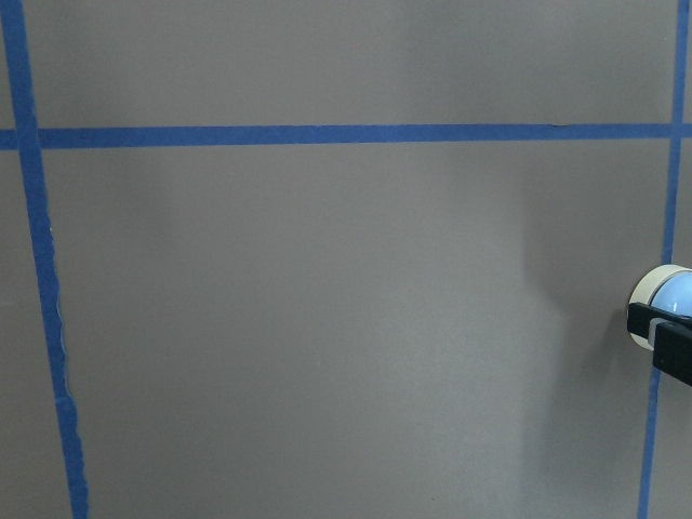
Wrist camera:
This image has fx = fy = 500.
camera to the spot at column 566, row 446 longer than camera to the spot at column 409, row 309? (yes/no)

yes

the depth at the spot at column 115, row 115?

around 25.6 centimetres

The spot at column 588, row 309 vs the spot at column 100, row 138: how much deeper into the scene is the first?

around 9.8 centimetres

